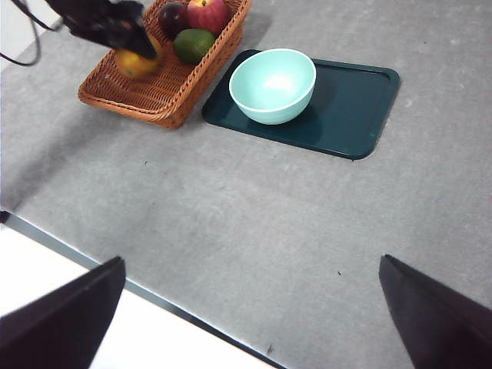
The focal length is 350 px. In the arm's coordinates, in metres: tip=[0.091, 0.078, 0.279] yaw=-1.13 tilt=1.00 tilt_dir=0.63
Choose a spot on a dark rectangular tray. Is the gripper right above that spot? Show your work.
Dark rectangular tray: at (361, 104)
Where the gripper would land: (325, 366)
Error right in the picture ≈ 0.088 m
Error up in the picture ≈ 0.325 m
Picture right, in the arm's axes = (cos(yaw), sin(yaw)) = (cos(-1.13), sin(-1.13)) = (0.427, -0.904)
Picture up, in the arm's axes = (-sin(yaw), cos(yaw)) = (0.904, 0.427)
Move = error right × picture right + error up × picture up = 0.088 × (0.427, -0.904) + 0.325 × (0.904, 0.427) = (0.331, 0.059) m
Target = tip + move = (0.091, 0.078) + (0.331, 0.059) = (0.422, 0.137) m
Length of the move = √(0.331² + 0.059²) = 0.336 m
Lined up (within 0.02 m)? 0.336 ≥ 0.02, so no
